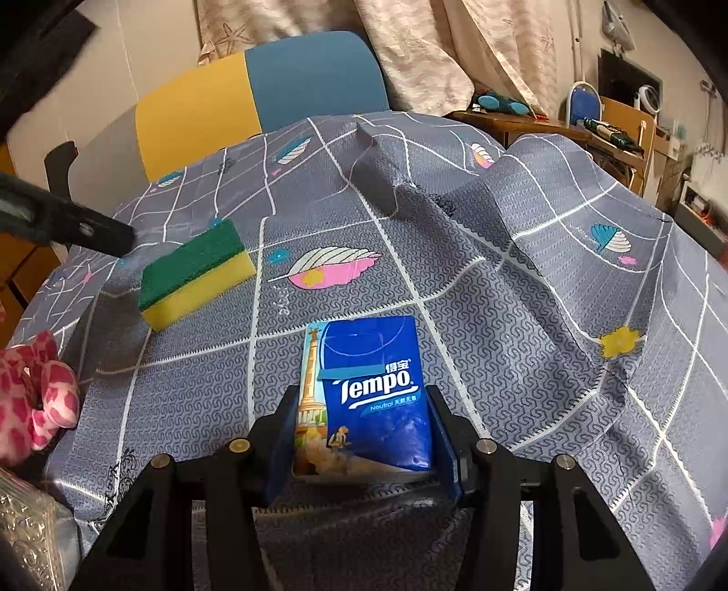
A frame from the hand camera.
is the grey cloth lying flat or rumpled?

It's rumpled, with raised folds, especially toward the back and right.

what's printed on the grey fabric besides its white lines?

colourful leaf shapes and small flowers

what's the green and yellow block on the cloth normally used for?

It's a sponge for scrubbing and washing things like dishes.

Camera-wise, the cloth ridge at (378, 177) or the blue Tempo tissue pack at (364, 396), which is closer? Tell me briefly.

The blue Tempo tissue pack is closer to the camera.

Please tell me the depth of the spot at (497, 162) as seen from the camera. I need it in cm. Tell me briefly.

Roughly 21.4 cm from the viewpoint.

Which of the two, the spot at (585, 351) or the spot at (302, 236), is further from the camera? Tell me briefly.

The farther one is the spot at (302, 236).

